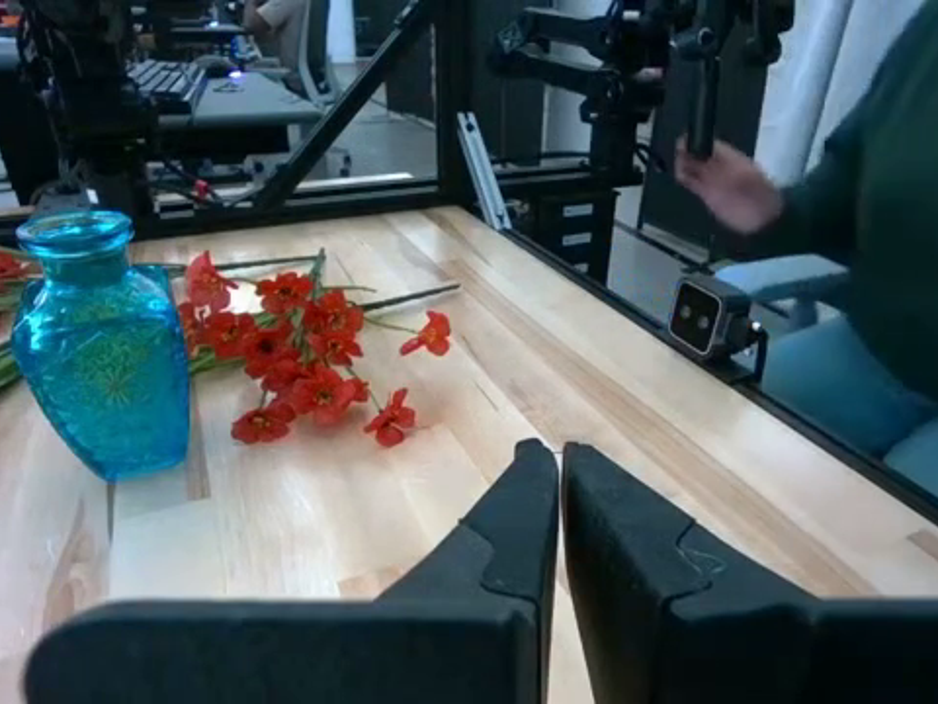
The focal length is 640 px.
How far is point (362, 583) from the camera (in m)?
0.273
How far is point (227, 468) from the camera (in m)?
0.337
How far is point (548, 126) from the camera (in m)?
4.392
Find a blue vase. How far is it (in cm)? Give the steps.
Pixel: (98, 349)
Endpoints: (65, 214), (130, 474)
Size in the image = √((130 − 65)² + (474 − 214)²) = 268 px
Real size ≈ 13.0 cm
Depth = focal length × real size / size in the image = 640 × 13.0 / 268 = 31.0 cm
